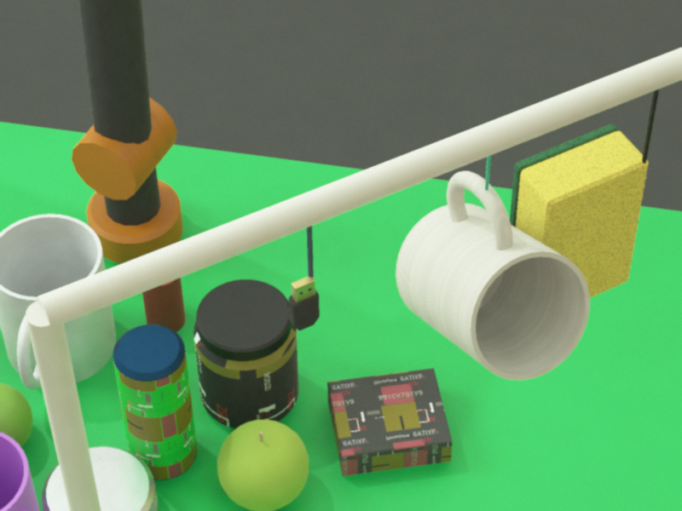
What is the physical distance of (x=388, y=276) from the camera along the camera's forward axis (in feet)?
4.84

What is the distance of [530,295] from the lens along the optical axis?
1.02 m

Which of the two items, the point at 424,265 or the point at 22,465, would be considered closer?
the point at 424,265

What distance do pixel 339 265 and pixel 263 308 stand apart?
0.588 feet

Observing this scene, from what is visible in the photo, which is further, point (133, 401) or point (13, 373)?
point (13, 373)

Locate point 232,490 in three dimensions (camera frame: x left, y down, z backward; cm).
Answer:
(8.1, 17.6, -128.4)

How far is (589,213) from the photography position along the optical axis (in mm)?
1012

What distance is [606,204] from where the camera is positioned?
1015 millimetres

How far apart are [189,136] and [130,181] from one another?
148.8cm

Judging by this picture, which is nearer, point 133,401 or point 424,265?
point 424,265

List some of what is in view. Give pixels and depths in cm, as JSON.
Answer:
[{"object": "mug", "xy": [517, 301], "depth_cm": 103.1}, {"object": "can", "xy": [156, 399], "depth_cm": 125.4}]

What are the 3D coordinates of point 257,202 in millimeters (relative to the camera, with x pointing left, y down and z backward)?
(75, -48, -1535)

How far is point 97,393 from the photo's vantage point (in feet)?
4.57

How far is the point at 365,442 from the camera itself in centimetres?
132.5

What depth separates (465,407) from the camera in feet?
4.53

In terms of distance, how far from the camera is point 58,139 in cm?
159.1

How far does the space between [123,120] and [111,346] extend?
18.8 cm

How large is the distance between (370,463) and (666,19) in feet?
6.31
